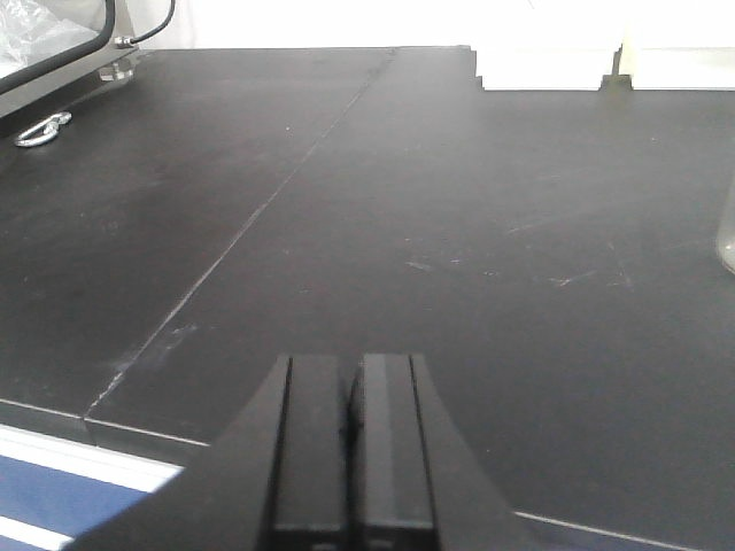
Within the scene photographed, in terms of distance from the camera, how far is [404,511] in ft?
0.233

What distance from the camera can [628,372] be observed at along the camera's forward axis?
0.294 meters

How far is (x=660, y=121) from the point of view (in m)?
0.562

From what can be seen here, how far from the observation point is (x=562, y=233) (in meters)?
0.409

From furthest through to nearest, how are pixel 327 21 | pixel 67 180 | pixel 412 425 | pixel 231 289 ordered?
pixel 327 21
pixel 67 180
pixel 231 289
pixel 412 425

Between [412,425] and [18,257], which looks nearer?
[412,425]

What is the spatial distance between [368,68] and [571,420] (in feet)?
2.203

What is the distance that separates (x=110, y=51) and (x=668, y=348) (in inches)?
34.38

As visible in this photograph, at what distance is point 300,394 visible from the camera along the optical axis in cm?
9.9

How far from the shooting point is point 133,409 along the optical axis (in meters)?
0.308

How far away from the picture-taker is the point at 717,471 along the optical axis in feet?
0.796

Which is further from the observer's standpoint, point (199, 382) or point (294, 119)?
point (294, 119)

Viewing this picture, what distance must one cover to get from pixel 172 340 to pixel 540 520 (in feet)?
0.752

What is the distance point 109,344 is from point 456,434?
0.319 meters

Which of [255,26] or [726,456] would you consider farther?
[255,26]

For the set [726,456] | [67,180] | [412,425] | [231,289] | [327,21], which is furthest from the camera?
[327,21]

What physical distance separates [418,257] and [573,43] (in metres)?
0.380

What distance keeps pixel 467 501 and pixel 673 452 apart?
8.95 inches

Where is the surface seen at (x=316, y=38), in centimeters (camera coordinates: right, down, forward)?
(-6.7, -37.2, 99.9)

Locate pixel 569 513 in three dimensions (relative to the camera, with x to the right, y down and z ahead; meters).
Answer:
(0.088, 0.108, 0.234)

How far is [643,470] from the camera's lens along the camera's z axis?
0.808 feet

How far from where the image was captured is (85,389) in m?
0.327

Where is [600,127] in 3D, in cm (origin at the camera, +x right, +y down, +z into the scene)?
(24.1, -12.0, 56.0)
